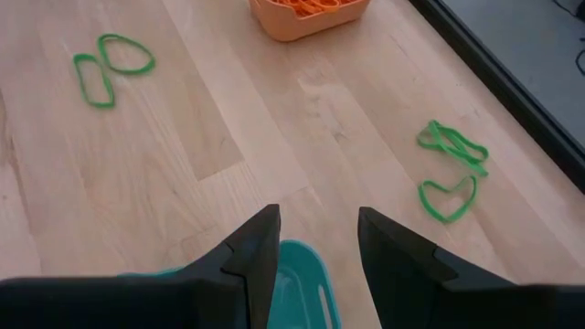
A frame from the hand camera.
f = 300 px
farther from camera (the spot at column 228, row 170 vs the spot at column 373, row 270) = the spot at column 228, row 170
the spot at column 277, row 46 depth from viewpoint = 35 cm
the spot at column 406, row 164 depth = 30 cm
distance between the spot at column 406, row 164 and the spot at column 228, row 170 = 18 cm
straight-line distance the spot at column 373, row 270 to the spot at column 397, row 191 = 21 cm
